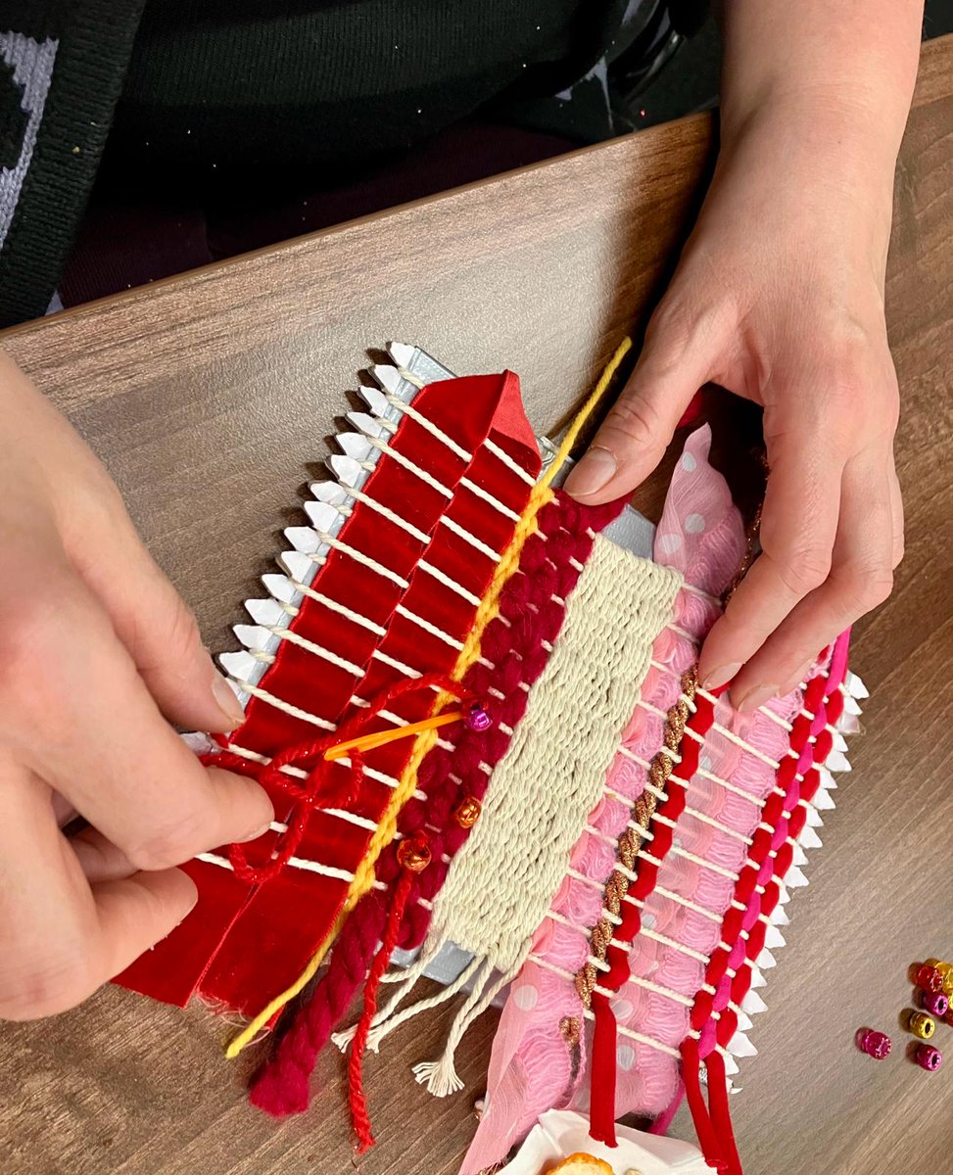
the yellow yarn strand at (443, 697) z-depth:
468 millimetres
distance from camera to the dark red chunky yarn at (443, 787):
469 millimetres
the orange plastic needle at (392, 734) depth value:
454 millimetres
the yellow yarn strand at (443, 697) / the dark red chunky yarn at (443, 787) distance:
30 millimetres
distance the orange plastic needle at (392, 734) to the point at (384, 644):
29 millimetres
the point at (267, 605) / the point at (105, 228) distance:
201 millimetres
